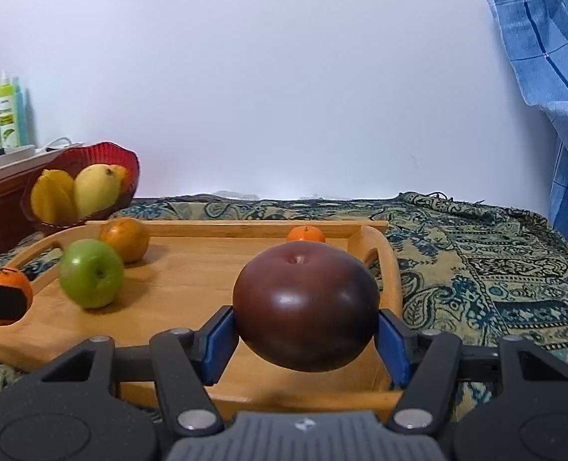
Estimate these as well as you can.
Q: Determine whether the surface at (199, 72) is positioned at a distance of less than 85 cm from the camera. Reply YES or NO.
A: YES
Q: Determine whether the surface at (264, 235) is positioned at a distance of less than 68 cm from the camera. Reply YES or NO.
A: YES
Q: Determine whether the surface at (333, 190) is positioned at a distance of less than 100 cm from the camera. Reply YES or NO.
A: YES
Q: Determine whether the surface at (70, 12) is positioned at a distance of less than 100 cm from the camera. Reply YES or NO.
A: YES
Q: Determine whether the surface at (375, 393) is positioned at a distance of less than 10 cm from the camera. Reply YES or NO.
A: NO
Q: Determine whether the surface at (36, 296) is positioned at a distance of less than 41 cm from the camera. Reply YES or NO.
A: YES
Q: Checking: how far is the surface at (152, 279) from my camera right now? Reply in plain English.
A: 33.3 cm, roughly.
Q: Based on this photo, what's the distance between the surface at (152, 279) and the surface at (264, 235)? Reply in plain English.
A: I get 13.4 cm.
